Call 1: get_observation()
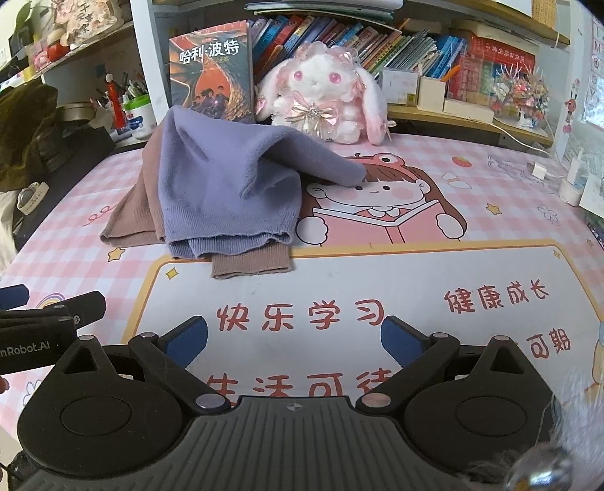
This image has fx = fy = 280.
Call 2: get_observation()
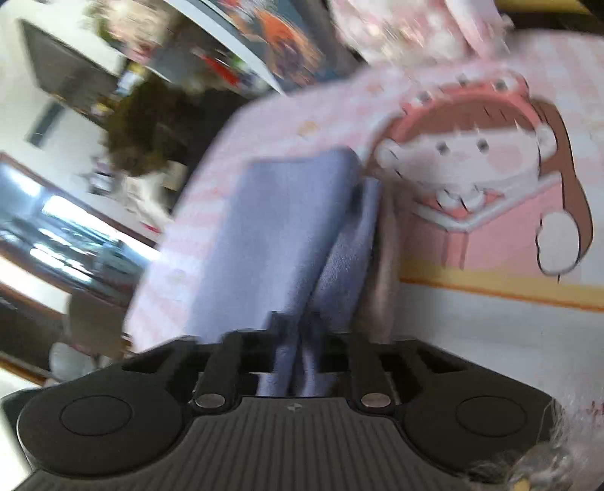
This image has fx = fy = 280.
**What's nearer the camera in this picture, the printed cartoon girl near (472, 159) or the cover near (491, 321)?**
The cover

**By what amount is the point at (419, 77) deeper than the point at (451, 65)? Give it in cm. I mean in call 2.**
4.1 cm

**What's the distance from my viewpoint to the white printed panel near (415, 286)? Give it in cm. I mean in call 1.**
23.1 cm

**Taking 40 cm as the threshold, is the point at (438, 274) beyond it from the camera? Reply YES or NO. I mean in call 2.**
NO

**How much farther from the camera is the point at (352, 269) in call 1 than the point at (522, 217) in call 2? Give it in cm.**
11.1 cm

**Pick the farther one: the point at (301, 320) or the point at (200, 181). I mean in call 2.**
The point at (200, 181)

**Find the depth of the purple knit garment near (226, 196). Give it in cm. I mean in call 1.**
31.0 cm

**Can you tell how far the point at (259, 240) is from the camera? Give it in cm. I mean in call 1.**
26.6 cm

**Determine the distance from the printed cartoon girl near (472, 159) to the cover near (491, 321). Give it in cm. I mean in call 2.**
13.0 cm

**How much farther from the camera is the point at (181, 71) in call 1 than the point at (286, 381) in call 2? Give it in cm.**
29.9 cm

